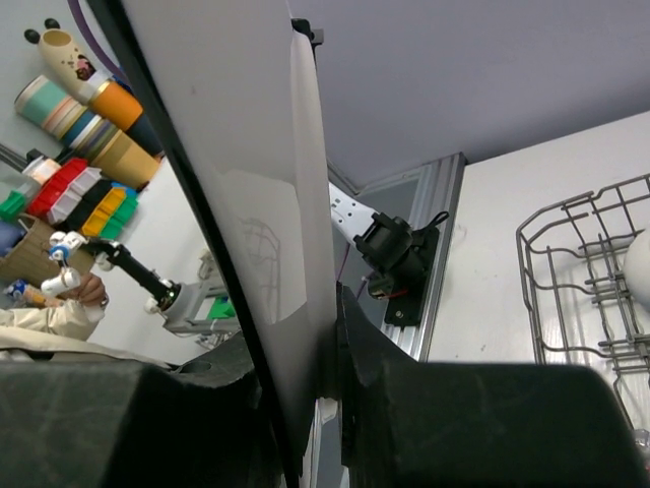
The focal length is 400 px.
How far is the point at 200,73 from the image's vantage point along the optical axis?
5.2 centimetres

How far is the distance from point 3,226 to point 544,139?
237.5cm

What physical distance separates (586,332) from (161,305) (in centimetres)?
105.7

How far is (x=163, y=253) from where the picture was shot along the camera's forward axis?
2.244 meters

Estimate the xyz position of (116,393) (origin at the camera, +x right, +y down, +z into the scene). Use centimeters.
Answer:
(-1.8, 1.2, 3.2)

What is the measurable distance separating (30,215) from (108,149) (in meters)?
0.524

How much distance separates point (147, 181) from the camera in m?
2.425

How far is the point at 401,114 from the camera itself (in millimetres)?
810

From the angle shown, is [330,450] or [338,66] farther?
[338,66]

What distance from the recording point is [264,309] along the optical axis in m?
0.068

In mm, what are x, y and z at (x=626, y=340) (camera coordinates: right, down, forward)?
(335, 112, 451)

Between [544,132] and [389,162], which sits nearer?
[544,132]

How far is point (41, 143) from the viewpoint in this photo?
2154mm

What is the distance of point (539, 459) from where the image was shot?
0.094ft

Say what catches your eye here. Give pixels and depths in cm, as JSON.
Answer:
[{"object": "plate", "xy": [234, 173], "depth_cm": 5.8}]

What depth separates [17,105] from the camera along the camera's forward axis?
2055 mm

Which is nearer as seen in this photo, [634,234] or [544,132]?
[634,234]

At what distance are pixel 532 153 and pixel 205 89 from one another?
2.533 ft
